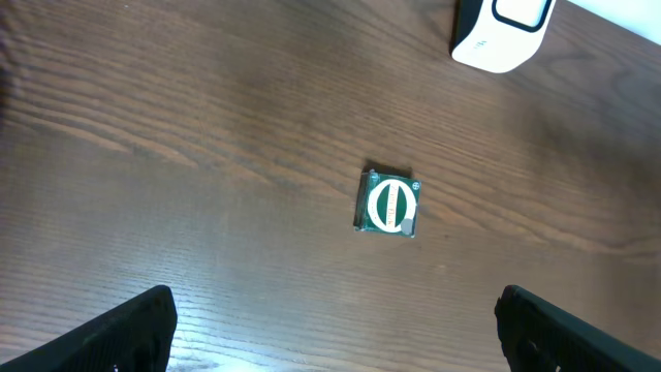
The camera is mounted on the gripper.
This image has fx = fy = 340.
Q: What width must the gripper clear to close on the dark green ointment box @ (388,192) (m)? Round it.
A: 0.07 m
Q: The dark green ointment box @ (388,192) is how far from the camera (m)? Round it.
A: 0.36 m
